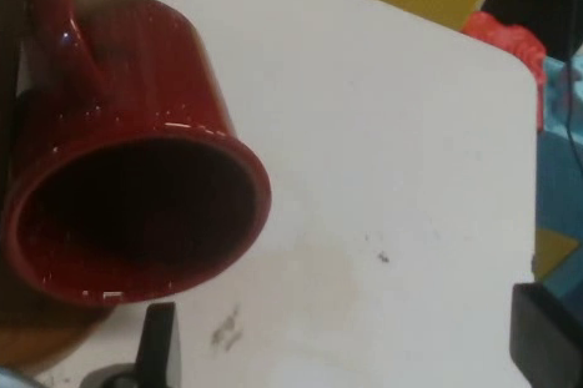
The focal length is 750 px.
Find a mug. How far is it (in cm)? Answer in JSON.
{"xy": [137, 196], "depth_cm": 33.3}
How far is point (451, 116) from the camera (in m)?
0.500
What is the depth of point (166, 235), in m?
0.318
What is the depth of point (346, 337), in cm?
37.2
